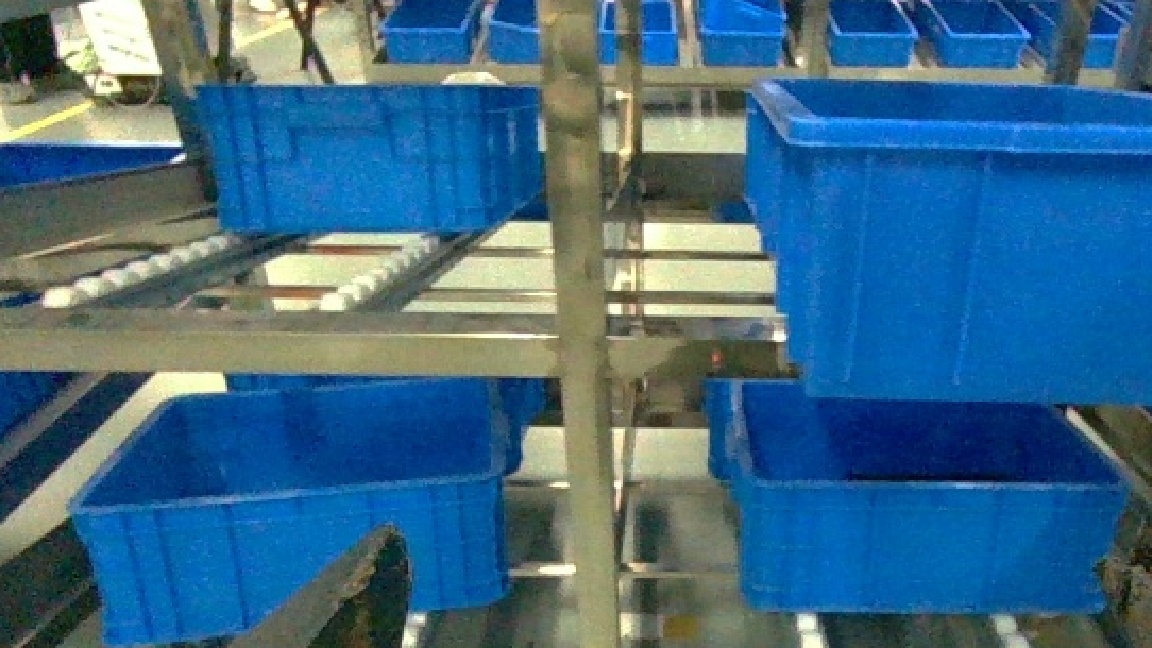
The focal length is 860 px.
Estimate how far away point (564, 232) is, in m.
0.642
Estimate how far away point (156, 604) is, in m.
0.882
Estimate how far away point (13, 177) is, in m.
1.323
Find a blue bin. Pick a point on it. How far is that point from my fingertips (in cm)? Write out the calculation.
Where the fingertips would meet: pixel (770, 556), depth ≈ 10.0 cm
Blue bin: pixel (368, 156), depth ≈ 92.4 cm
Ahead = object depth - fingertip depth = 92.4 - 10.0 = 82.4 cm
Right of the fingertips ≈ -36.1 cm
Down from the fingertips ≈ -24.5 cm
Distance = √(ahead² + right² + down²) = √(82.4² + (-36.1)² + (-24.5)²) = 93.2 cm
